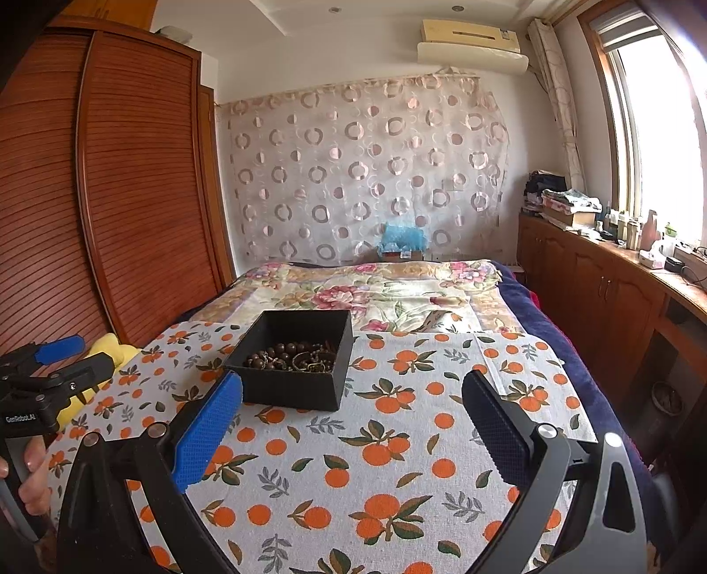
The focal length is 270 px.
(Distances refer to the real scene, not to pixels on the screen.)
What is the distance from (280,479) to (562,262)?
178.7cm

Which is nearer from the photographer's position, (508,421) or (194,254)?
(508,421)

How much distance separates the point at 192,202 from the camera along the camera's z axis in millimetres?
1123

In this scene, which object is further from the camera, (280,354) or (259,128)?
(259,128)

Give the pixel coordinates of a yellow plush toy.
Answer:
(115,349)

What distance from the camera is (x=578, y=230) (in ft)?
3.741

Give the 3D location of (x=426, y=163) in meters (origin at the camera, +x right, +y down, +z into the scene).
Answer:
(0.557, -1.016, 1.823)

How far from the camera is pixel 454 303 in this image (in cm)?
106.8

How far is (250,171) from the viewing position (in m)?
1.998

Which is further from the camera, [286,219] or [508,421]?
[286,219]

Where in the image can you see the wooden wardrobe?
(111,199)

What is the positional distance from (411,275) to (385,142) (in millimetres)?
1145

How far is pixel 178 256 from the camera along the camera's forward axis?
1062mm

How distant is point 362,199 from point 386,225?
0.922ft

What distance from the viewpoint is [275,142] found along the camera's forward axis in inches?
73.98

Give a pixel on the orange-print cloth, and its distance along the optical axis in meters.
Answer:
(398, 451), 0.221 meters

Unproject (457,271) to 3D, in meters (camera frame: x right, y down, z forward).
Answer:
(0.544, -0.135, 1.338)

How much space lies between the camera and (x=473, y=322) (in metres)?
0.913

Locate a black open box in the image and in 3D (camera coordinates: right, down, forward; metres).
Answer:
(294, 360), at (-0.072, 0.078, 0.327)

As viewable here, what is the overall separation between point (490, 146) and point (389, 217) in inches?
40.04

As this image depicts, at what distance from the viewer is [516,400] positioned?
0.813 feet
